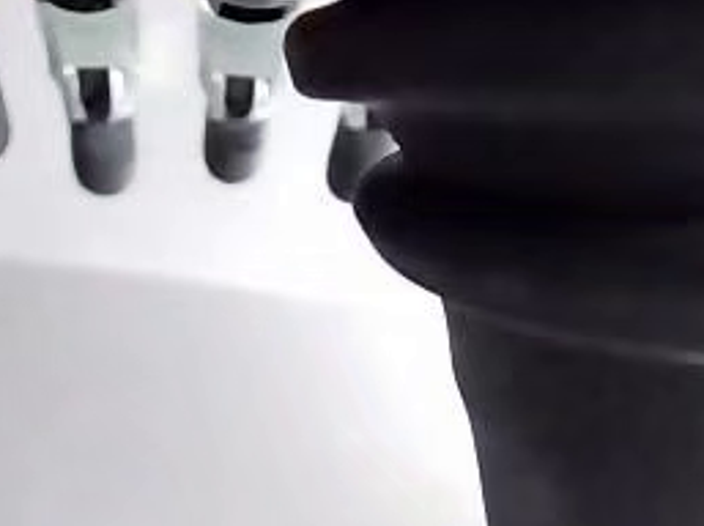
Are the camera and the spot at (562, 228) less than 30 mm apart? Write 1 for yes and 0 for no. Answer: 0
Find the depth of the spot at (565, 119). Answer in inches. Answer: 2 in.
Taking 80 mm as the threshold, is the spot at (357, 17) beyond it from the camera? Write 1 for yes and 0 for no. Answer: 0
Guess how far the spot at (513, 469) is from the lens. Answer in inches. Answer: 3 in.
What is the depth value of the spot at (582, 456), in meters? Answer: 0.06 m.
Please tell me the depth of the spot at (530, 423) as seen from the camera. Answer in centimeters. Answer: 7 cm.
